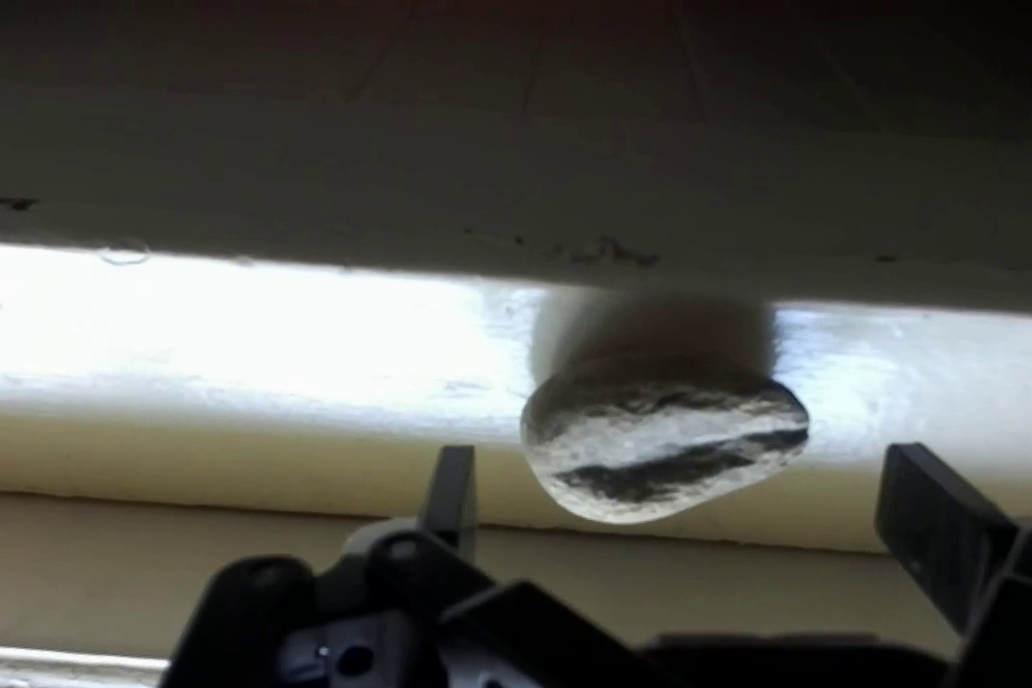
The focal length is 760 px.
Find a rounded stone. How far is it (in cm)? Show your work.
Position in the image: (657, 431)
Opposite edges: (524, 451), (808, 419)
Size in the image = √((808 − 524)² + (451 − 419)²) = 286 px
Real size ≈ 5.9 cm
Depth = focal length × real size ÷ size in the image = 760 × 5.9 ÷ 286 = 15.7 cm
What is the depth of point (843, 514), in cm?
20.6
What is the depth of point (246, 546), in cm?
20.8
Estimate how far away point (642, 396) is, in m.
0.152
